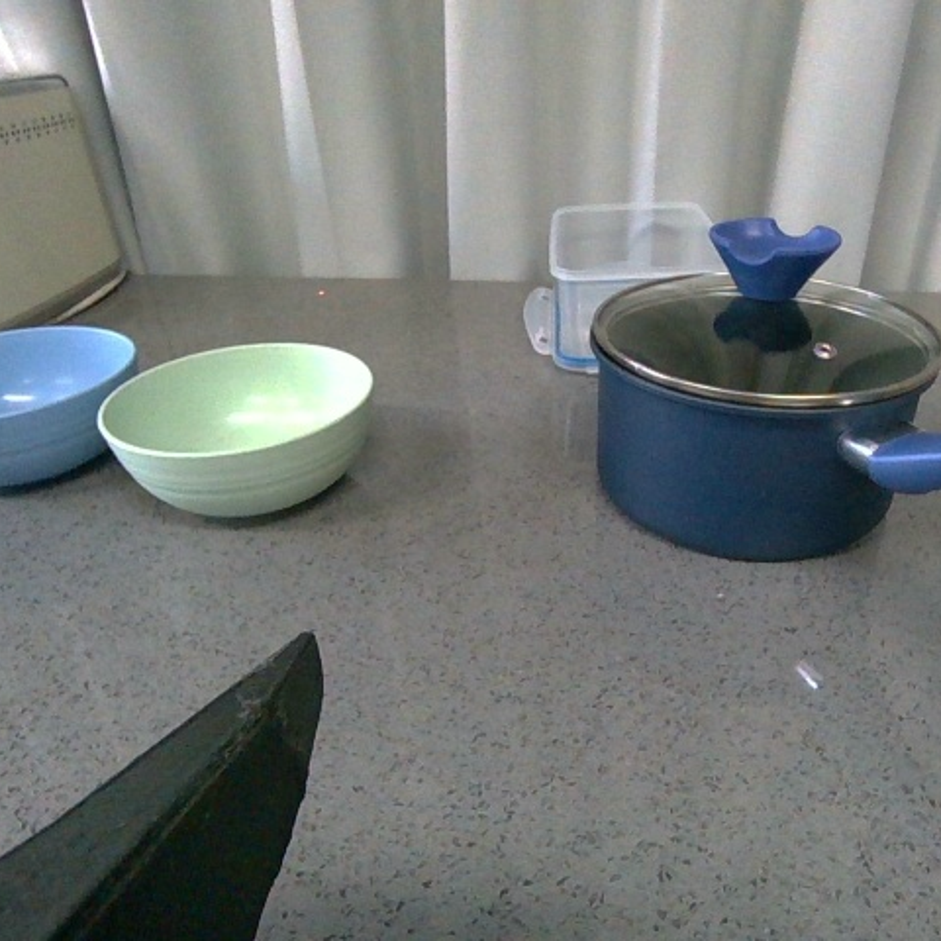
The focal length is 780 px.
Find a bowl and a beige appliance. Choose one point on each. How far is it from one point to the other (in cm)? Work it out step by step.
Bowl: at (232, 430), depth: about 46.4 cm
Beige appliance: at (30, 253), depth: about 63.2 cm
Gap across the image: about 28.5 cm
Depth gap = 63.2 - 46.4 = 16.8 cm
Straight-line distance = sqrt(gap across the image^2 + depth gap^2) = sqrt(28.5^2 + 16.8^2) = 33.1 cm
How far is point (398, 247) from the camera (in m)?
0.76
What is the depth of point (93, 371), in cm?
49.2
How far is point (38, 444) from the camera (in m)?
0.41
